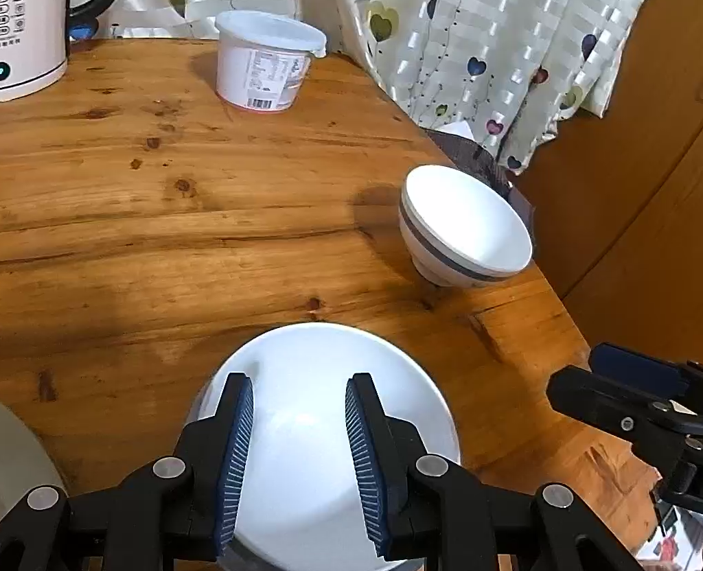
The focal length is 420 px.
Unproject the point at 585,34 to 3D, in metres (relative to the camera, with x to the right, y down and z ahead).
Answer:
(0.527, -0.528, 0.691)

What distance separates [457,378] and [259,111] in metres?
0.325

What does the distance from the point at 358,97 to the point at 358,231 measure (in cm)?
27.8

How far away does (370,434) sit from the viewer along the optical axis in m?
0.093

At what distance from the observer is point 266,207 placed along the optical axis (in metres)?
0.319

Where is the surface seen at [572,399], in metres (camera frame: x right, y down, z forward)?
(0.088, 0.044, 0.145)

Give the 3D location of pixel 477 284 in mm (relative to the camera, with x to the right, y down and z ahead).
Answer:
(90, -1, 290)

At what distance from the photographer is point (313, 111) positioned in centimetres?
45.5

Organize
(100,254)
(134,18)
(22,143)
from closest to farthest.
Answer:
(100,254) → (22,143) → (134,18)

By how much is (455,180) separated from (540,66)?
2.330 feet

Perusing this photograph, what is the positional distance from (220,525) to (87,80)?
1.562 feet

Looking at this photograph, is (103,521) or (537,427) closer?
(103,521)

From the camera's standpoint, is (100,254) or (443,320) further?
(443,320)

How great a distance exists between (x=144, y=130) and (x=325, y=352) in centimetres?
28.1

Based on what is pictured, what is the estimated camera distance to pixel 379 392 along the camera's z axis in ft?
0.648

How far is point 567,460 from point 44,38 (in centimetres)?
60.8

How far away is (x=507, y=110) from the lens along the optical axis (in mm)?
891

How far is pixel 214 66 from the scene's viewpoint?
0.459m

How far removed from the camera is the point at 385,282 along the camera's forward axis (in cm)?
31.5

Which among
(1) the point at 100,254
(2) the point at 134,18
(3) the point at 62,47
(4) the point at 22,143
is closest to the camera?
(1) the point at 100,254

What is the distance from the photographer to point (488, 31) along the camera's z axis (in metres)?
0.765

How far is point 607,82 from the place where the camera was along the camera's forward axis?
0.776m
